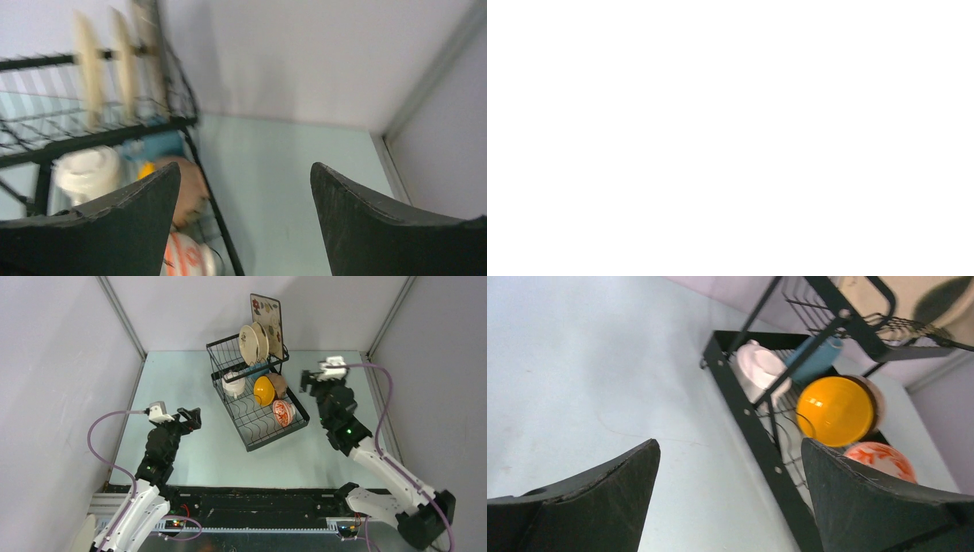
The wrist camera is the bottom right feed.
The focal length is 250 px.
In the photo, the rack at pixel (x=757, y=431) is found to the right of the gripper.
The fingertips would come level with the rack at pixel (x=757, y=431) after a forward move of 12.5 cm.
